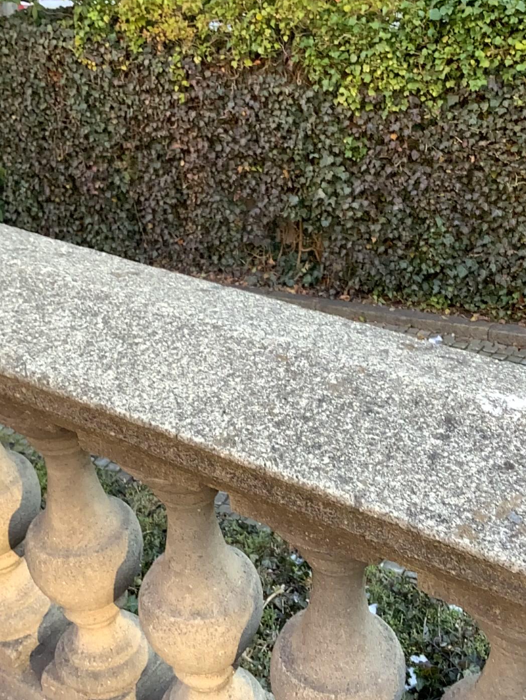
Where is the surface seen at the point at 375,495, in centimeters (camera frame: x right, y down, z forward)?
(11, 14, 76)

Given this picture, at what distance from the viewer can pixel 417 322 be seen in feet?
3.57

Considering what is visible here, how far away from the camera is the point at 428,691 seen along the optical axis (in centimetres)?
275

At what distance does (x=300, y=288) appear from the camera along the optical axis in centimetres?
121

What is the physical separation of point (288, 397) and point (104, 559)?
64 cm

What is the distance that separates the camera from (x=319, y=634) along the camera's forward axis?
111 centimetres

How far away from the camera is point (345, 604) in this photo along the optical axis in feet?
3.58

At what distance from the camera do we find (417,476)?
78 centimetres

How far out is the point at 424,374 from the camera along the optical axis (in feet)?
3.02

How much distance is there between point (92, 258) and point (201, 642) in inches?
24.3

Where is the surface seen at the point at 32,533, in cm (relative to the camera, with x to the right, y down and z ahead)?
(-40, 32, 140)

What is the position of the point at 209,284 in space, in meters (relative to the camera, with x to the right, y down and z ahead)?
(-0.08, -0.09, 1.16)

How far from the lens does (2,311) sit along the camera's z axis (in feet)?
3.58

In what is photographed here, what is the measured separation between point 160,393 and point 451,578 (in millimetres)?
373

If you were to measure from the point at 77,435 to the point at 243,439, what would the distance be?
37 centimetres

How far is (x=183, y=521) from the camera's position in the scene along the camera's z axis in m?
1.21
